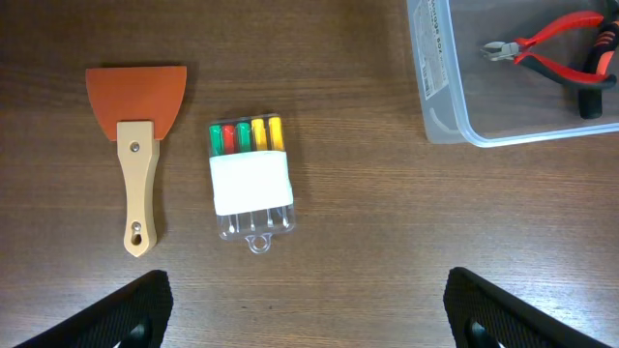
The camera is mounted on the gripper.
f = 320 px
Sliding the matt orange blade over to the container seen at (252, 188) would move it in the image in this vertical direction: down.
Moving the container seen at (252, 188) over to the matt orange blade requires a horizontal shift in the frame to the left.
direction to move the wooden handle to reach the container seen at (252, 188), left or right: right
